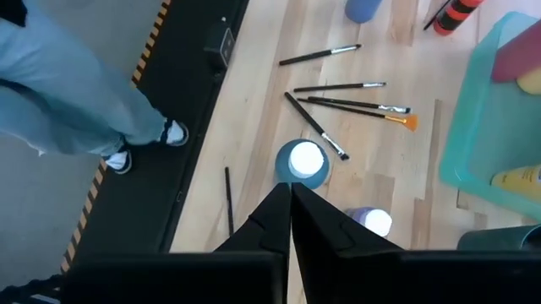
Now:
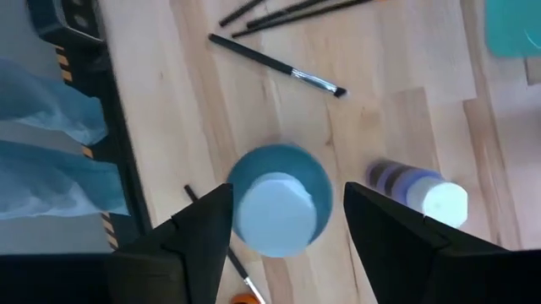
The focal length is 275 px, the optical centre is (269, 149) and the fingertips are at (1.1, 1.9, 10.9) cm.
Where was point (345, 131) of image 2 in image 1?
[338, 181]
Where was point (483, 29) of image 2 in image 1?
[440, 162]
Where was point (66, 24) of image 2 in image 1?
[221, 52]
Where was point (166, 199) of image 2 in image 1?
[210, 169]
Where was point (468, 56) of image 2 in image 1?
[426, 173]
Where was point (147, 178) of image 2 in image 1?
[205, 151]
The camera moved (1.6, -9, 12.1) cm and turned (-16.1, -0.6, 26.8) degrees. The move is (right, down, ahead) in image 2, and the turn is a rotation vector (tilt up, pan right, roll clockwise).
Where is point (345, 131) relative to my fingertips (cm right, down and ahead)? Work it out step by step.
In image 1: (338, 181)
Lens distortion: small
With the camera's turn undone = (338, 181) rotated by (16.1, 0.6, -26.8) degrees = (332, 70)
Parallax in y = 70 - 131 = -61 px
Pixels from centre = 70 - 149 = -79 px
Depth = (focal length · move down - pixels from centre · move ahead) / parallax = (275 · (-9) - (-79) · 12.1) / (-61) = (-2475 - (-955.9)) / (-61) = -1519.1 / (-61) = 24.9 cm
Right of the camera = (x - centre x) · depth / focal length = (345 - 269) · 24.9 / 275 = 6.9 cm
Down from the camera = (y - centre y) · depth / focal length = (131 - 149) · 24.9 / 275 = -1.6 cm
From the fingertips = (right, down, depth) - fingertips = (6.9, -1.6, 24.9) - (1.1, 1.9, 10.9) = (5.8, -3.5, 14.0) cm
Between the fingers? no
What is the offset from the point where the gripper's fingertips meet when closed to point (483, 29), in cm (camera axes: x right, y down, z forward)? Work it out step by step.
In image 1: (440, 162)
Lens distortion: small
With the camera's turn undone = (440, 162) rotated by (16.1, 0.6, -26.8) degrees = (424, -1)
Parallax in x = 424 - 483 = -59 px
Pixels from centre = 424 - 269 = 155 px
Depth = (focal length · move right - pixels from centre · move ahead) / parallax = (275 · 1.6 - 155 · 12.1) / (-59) = (440 - 1875.5) / (-59) = -1435.5 / (-59) = 24.3 cm
Right of the camera ≈ 19.2 cm
Down from the camera ≈ -10.8 cm
From the fingertips = (right, down, depth) - fingertips = (19.2, -10.8, 24.3) - (1.1, 1.9, 10.9) = (18.1, -12.7, 13.4) cm
Between the fingers? no
